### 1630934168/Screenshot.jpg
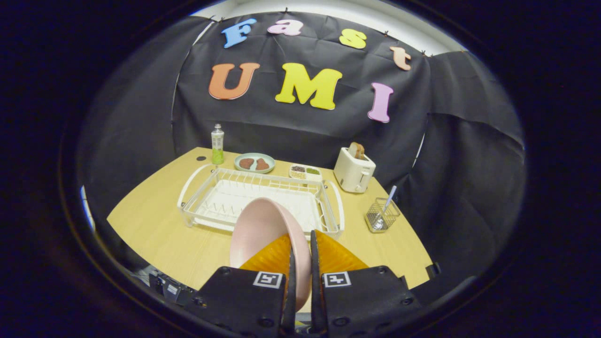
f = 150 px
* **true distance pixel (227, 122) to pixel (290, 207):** 70.9 centimeters
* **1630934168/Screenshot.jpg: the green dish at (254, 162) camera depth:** 73.0 centimeters
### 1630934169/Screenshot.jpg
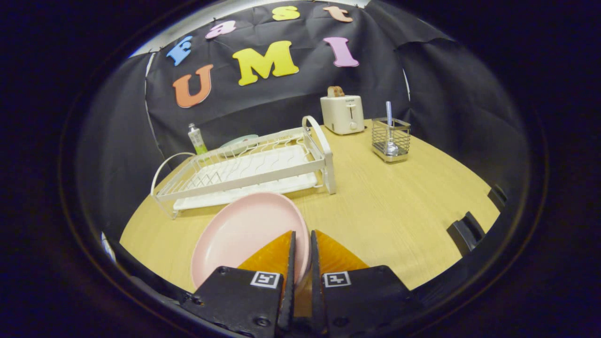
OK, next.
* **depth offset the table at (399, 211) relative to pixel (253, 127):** -60.0 centimeters
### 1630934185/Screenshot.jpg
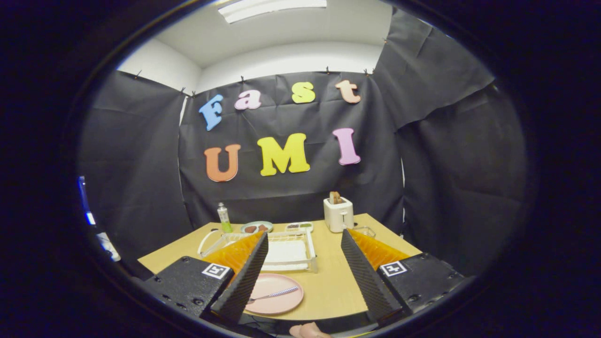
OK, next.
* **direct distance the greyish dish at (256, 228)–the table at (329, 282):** 60.6 centimeters
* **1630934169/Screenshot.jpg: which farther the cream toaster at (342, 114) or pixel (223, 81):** pixel (223, 81)
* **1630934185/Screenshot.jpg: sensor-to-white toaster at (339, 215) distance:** 68.6 centimeters
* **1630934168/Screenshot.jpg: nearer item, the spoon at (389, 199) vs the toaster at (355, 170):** the spoon
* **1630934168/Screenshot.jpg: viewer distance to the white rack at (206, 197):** 41.6 centimeters
